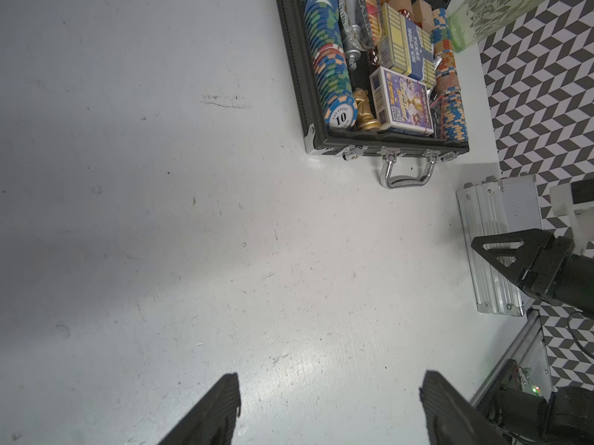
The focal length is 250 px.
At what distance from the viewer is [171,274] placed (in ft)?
0.574

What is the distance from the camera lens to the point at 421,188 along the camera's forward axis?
0.375m

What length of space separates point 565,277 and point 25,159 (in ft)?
1.559

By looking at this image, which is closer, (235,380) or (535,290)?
(235,380)

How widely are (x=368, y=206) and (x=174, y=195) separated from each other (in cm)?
21.2

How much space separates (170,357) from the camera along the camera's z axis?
6.60 inches

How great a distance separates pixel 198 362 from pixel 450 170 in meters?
0.468

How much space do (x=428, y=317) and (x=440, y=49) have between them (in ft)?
1.216

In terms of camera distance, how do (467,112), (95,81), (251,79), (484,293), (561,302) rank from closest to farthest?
(95,81) < (251,79) < (561,302) < (484,293) < (467,112)

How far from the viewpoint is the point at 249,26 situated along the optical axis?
0.240 meters

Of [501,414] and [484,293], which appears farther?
[484,293]

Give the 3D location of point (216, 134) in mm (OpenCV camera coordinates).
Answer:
(-64, -67, 208)

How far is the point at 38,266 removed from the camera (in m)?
0.141

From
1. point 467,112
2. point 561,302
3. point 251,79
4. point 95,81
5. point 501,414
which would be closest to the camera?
point 95,81

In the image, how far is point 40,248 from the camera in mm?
142

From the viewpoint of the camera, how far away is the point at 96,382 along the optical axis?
5.75 inches

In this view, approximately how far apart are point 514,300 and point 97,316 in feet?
1.748

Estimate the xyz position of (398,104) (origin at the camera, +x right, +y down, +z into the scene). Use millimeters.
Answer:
(119, -128, 289)

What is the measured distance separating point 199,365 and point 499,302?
0.474 meters

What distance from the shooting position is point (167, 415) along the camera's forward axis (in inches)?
6.35

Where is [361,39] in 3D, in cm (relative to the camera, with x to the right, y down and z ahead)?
(7.2, -19.2, 28.2)

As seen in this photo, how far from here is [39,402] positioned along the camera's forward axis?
0.436 feet

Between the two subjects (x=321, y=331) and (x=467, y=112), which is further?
(x=467, y=112)
